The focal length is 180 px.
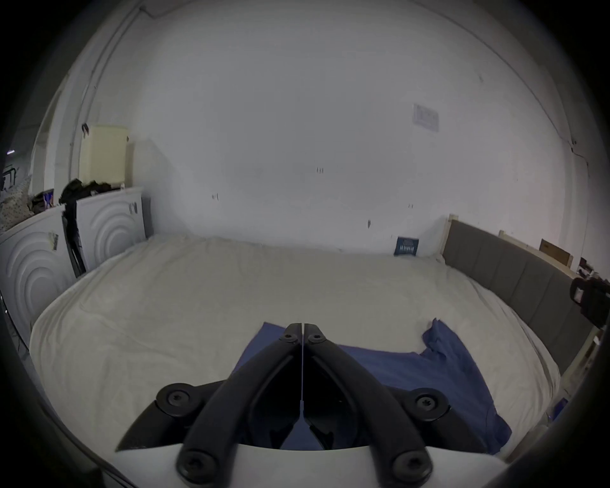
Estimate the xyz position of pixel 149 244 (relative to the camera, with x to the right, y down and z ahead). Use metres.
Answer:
(-0.881, -0.001, 0.773)

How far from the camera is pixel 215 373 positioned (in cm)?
28.2

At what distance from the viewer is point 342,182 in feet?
3.277

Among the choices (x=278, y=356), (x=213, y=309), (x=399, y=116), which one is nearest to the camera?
(x=278, y=356)

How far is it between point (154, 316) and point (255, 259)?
1.647 feet

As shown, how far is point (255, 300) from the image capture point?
1.758 feet

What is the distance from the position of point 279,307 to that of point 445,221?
1207 millimetres

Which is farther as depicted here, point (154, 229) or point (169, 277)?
point (154, 229)

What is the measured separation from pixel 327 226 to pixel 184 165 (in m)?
1.030

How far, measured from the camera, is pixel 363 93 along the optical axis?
80.4 centimetres

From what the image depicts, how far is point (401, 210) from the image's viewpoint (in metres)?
1.045

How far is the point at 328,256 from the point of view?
93.2cm

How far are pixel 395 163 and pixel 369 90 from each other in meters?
0.496

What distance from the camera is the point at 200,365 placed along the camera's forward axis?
0.288 meters

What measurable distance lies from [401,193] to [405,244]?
0.345 meters

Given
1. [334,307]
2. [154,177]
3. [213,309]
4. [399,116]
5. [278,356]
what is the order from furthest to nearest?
[154,177], [399,116], [334,307], [213,309], [278,356]

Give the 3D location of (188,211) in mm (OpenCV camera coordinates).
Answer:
(-800, -229, 1058)

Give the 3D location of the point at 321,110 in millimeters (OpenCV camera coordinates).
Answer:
(94, -778, 854)

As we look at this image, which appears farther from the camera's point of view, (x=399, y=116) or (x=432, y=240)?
(x=432, y=240)

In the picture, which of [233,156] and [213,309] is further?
[233,156]

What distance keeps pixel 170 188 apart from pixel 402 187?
1558 mm

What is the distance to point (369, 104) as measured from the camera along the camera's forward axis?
0.829 meters

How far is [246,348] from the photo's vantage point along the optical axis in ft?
1.181
